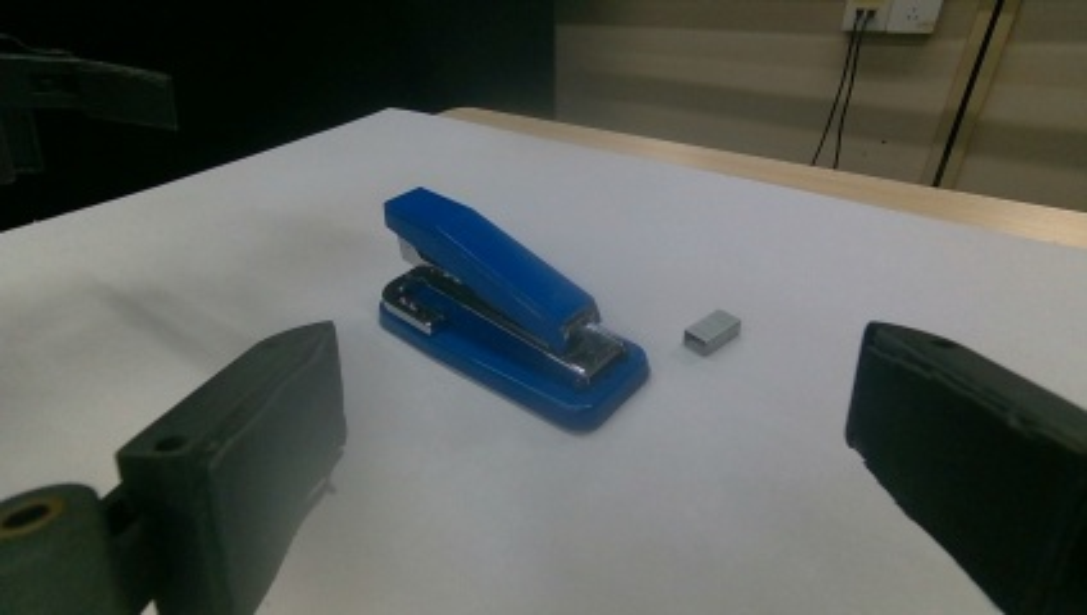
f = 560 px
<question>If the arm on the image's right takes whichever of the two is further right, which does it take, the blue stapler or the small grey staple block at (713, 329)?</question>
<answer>The small grey staple block</answer>
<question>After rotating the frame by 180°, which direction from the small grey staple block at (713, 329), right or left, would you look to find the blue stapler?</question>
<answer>Right</answer>
